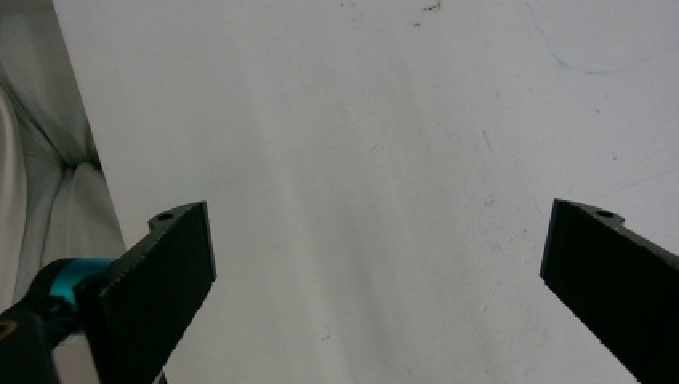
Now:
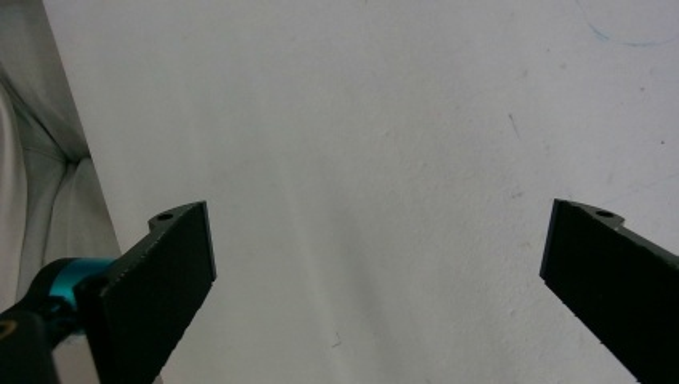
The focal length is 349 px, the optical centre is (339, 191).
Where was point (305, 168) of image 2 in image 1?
[299, 176]
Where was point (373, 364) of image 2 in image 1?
[360, 355]
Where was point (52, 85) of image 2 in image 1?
[53, 92]
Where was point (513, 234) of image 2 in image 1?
[485, 238]
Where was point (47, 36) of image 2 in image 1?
[50, 45]
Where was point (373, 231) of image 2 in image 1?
[361, 234]
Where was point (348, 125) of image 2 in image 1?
[339, 138]
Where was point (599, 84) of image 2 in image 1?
[561, 105]
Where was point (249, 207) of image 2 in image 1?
[247, 211]
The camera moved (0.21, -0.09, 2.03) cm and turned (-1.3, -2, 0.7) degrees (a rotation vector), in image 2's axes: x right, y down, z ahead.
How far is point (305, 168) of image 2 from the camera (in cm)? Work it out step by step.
Same point in image 1: (299, 176)
Lens distortion: small
With the camera's turn undone = (299, 176) rotated by (1.3, 2, -0.7) degrees = (311, 169)
Parallax in x = 311 - 305 = 6 px, too small to triangulate
Depth by eye ≈ 20.0 cm
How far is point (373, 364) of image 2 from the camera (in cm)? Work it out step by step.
Same point in image 1: (360, 355)
Lens distortion: small
With the camera's turn undone = (360, 355) rotated by (1.3, 2, -0.7) degrees = (374, 346)
Parallax in y = 346 - 364 = -18 px
Pixels from centre = 346 - 191 = 155 px
Depth = (focal length · move down - pixels from centre · move ahead) / parallax = (349 · (-0.09) - 155 · 2.03) / (-18) = (-31.41 - 314.65) / (-18) = -346.06 / (-18) = 19.2 cm
